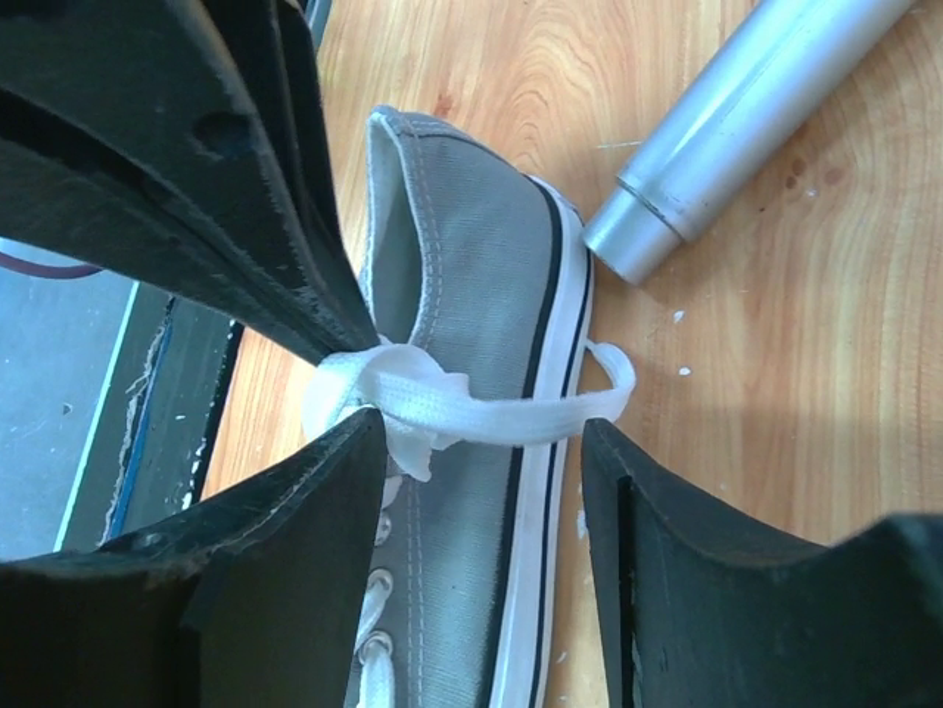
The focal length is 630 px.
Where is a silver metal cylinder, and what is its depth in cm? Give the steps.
Position in the image: (800, 40)
Opposite edges: (698, 76), (777, 147)
Size in the image = √((777 − 698)² + (147 − 76)²) = 106 px
Physical size ≈ 3.0 cm
Distance from the camera = focal length × physical size ÷ size in the image = 630 × 3.0 ÷ 106 = 17.8 cm
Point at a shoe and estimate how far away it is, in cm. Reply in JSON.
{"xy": [475, 273], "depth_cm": 18.9}
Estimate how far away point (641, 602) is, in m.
0.076
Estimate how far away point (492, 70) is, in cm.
28.0
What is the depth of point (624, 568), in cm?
8.7
